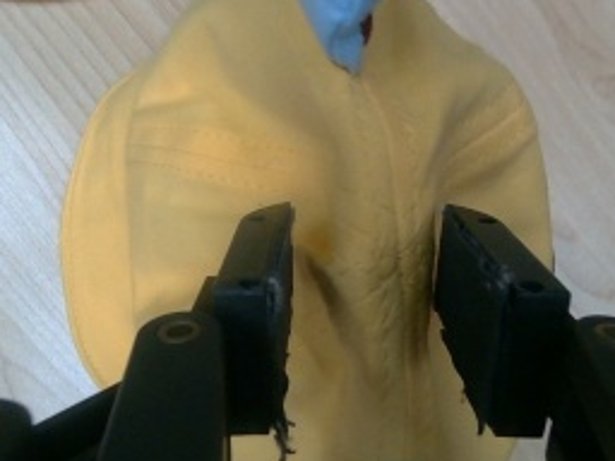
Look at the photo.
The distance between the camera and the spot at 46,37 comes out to 211mm.
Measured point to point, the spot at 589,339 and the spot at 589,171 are 202mm apart.
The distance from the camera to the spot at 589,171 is 240mm.
